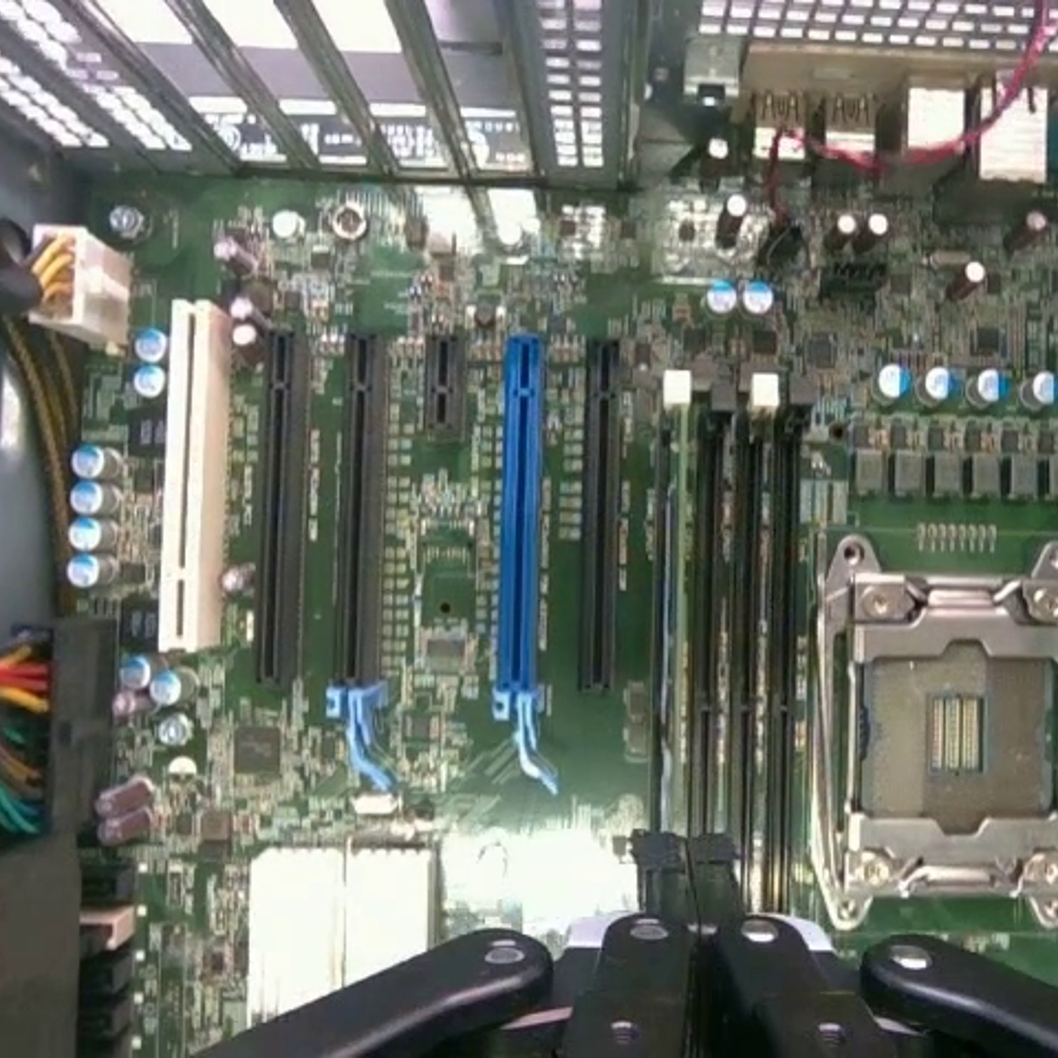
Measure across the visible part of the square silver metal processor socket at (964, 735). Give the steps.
True size ≈ 8.3 cm
Edges: (962, 893), (967, 576)
Apparent size = √((967 − 962)² + (893 − 576)²) = 317 px
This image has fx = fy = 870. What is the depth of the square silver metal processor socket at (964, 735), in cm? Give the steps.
Depth = focal length × true size ÷ apparent size = 870 × 8.3 ÷ 317 = 22.8 cm
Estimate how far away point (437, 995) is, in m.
0.083
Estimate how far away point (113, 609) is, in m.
0.222
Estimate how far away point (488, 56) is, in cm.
17.3
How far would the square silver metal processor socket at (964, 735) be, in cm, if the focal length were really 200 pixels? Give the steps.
Depth = focal length × true size ÷ apparent size = 200 × 8.3 ÷ 317 = 5.2 cm
